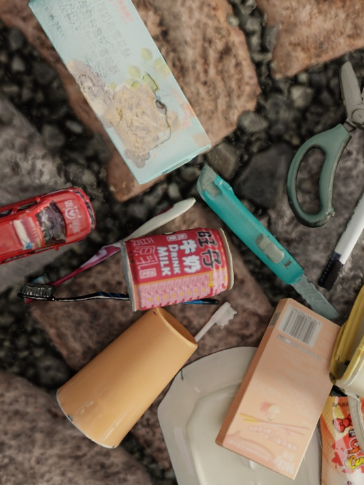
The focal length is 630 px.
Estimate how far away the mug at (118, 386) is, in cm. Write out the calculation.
Edge pixels: (177, 320), (77, 429)
Physical size parallel to the image plane ≈ 14.1 cm
Size in pixels = √((177 − 77)² + (429 − 320)²) = 148 px
Depth = focal length × physical size ÷ size in pixels = 630 × 14.1 ÷ 148 = 60.0 cm
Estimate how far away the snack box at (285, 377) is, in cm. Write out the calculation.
Edge pixels: (321, 316), (253, 462)
Physical size parallel to the image plane ≈ 15.9 cm
Size in pixels = √((321 − 253)² + (462 − 316)²) = 161 px
Depth = focal length × physical size ÷ size in pixels = 630 × 15.9 ÷ 161 = 62.2 cm
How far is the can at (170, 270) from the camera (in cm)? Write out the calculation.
Edge pixels: (124, 276), (231, 255)
Physical size parallel to the image plane ≈ 10.1 cm
Size in pixels = √((231 − 124)² + (276 − 255)²) = 109 px
Depth = focal length × physical size ÷ size in pixels = 630 × 10.1 ÷ 109 = 58.4 cm
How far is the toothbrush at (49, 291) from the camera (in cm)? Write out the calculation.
Edge pixels: (19, 291), (219, 302)
Physical size parallel to the image plane ≈ 19.1 cm
Size in pixels = √((219 − 19)² + (302 − 291)²) = 200 px
Depth = focal length × physical size ÷ size in pixels = 630 × 19.1 ÷ 200 = 60.2 cm
